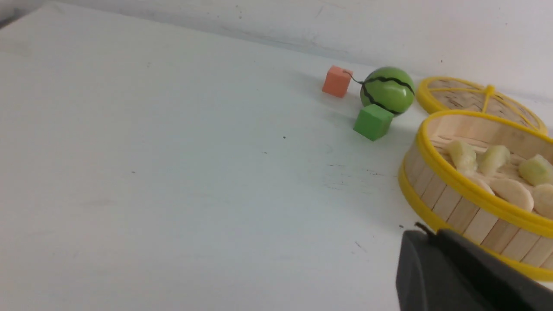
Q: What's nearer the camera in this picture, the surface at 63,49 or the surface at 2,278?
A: the surface at 2,278
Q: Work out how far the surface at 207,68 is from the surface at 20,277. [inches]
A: around 16.4 inches
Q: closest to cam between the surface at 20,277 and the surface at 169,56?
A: the surface at 20,277
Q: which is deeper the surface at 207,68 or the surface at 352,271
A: the surface at 207,68
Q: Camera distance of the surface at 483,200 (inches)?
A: around 13.5 inches
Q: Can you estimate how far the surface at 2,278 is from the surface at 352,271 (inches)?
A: around 10.0 inches
